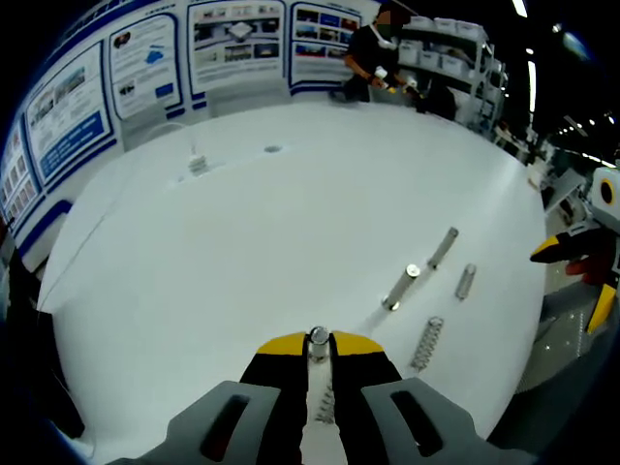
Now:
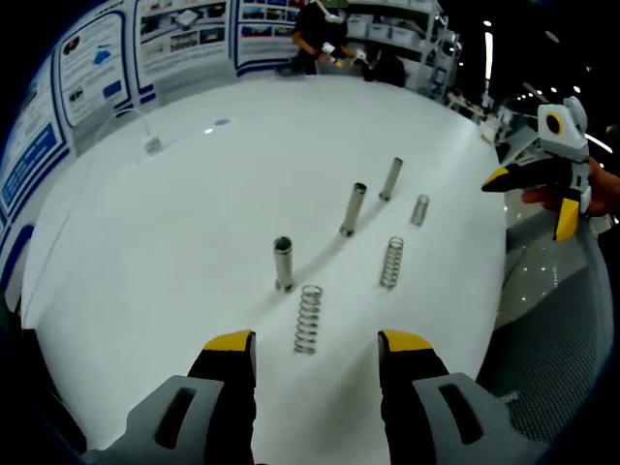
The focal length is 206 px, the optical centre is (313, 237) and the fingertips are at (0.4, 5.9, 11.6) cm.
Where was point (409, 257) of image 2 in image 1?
[446, 335]
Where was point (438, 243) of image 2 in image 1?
[476, 319]
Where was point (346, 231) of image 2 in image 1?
[389, 304]
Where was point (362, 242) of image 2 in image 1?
[404, 315]
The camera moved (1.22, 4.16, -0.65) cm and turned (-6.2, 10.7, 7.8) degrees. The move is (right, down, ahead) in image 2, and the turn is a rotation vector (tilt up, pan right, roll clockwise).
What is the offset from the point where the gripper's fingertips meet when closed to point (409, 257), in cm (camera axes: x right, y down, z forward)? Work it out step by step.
Same point in image 1: (446, 335)
Lens distortion: too large to triangulate
Depth by eye ≈ 19.5 cm
Right of the camera ≈ 9.9 cm
Down from the camera ≈ 2.0 cm
From the fingertips = (right, down, depth) − fingertips = (9.9, 2.0, 19.5) − (0.4, 5.9, 11.6) = (9.5, -3.9, 7.9) cm
If I closed now, would that point be between the fingertips? no
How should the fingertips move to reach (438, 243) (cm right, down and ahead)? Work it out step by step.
Same point in image 1: (476, 319)
Lens distortion: too large to triangulate
Depth by eye ≈ 21.1 cm
Right of the camera ≈ 14.8 cm
Down from the camera ≈ 0.7 cm
From the fingertips = (right, down, depth) − fingertips = (14.8, 0.7, 21.1) − (0.4, 5.9, 11.6) = (14.4, -5.2, 9.5) cm
If I closed now, would that point be between the fingertips? no
